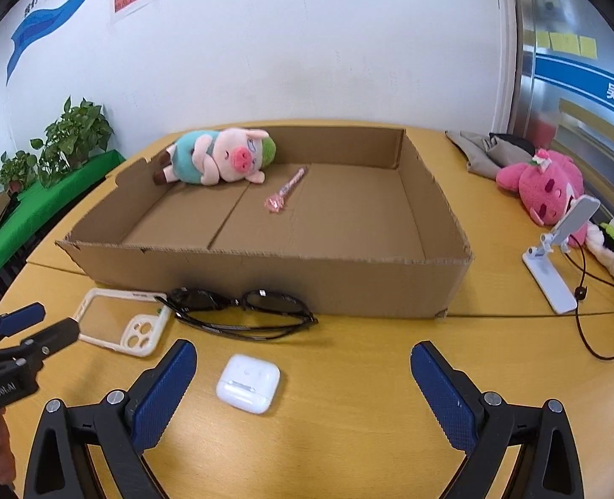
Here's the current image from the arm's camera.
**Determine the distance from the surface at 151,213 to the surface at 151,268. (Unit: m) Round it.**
0.22

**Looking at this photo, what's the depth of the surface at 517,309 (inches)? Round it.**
8

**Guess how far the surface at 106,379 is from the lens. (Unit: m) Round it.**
0.17

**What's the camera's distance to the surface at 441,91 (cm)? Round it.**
68

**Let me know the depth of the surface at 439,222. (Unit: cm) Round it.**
24

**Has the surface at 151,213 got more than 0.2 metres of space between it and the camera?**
yes

